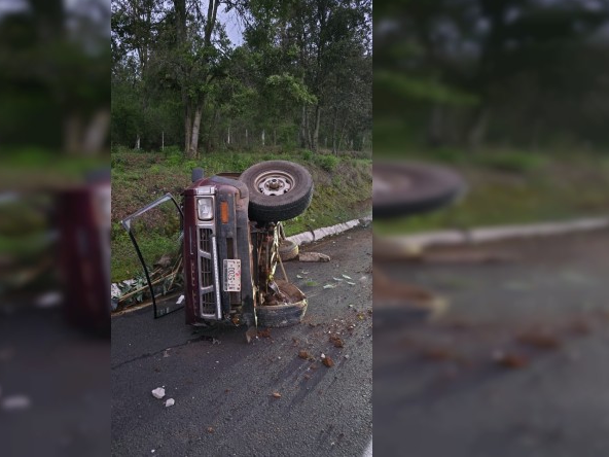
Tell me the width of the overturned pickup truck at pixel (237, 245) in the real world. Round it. For the overturned pickup truck at pixel (237, 245), the width is 1.6 m.
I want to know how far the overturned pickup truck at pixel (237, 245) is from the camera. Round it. From where the picture was taken, the overturned pickup truck at pixel (237, 245) is about 4.4 m away.
